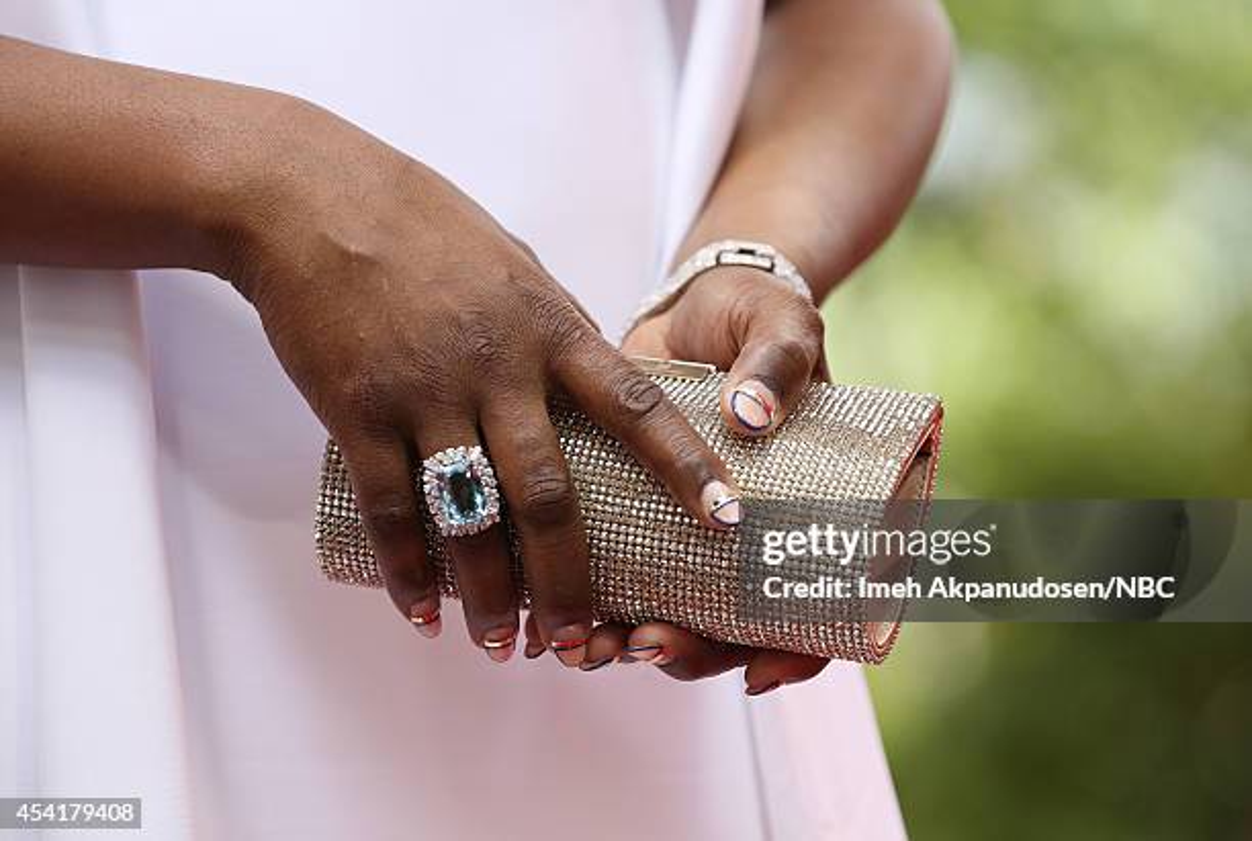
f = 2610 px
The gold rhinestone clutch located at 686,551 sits 800 millimeters from the camera.
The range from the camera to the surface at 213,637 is 891 millimeters.
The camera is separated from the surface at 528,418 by 789 millimeters.
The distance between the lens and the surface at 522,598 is 825 millimeters.
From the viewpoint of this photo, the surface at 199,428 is 894 millimeters away.
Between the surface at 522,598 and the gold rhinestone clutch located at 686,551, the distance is 59 millimeters.
